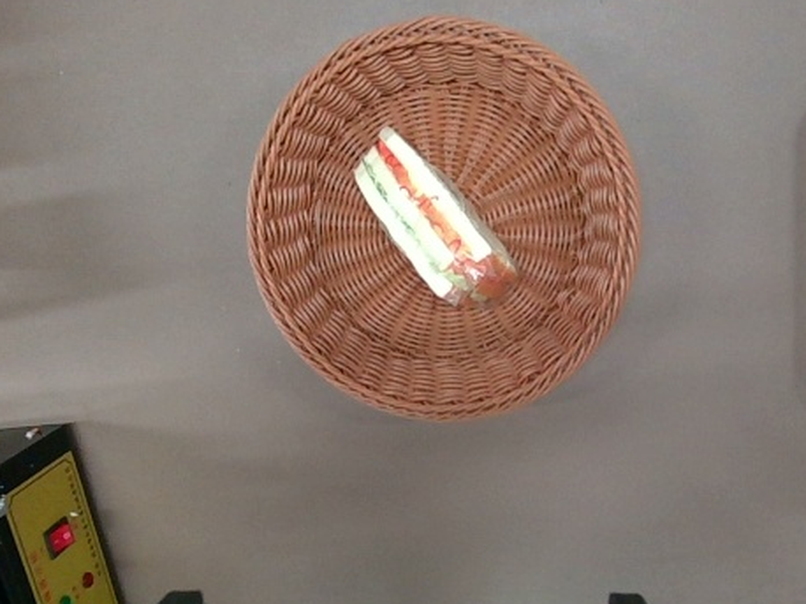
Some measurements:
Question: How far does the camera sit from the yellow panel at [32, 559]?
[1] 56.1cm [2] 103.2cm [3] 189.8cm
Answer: [1]

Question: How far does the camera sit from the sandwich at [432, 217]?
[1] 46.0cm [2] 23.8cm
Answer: [1]

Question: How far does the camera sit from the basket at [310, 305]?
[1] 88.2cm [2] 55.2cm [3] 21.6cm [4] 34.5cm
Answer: [2]

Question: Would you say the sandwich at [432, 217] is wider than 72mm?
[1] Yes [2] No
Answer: [2]

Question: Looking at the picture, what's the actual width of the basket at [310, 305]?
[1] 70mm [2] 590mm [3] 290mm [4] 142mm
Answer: [3]

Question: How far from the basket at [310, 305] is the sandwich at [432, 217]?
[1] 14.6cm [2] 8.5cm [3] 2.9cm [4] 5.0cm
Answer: [1]

